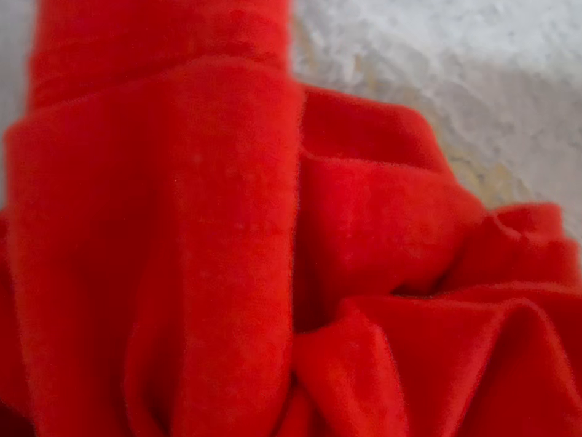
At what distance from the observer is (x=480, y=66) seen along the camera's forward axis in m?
0.106

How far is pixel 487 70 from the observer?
0.107m

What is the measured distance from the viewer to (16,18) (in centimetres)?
7.9

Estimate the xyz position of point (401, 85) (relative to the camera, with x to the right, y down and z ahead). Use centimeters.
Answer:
(2.5, -2.8, 10.1)

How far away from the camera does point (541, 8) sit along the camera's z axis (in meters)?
0.110

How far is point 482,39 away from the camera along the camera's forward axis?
10.6 centimetres

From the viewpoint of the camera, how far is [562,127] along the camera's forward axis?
11.4 cm

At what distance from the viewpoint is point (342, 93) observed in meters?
0.097

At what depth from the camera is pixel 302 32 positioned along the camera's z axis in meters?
0.094

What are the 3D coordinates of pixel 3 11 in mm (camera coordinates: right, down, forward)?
(-55, -36, 78)

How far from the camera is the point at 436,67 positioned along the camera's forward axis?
0.103 metres
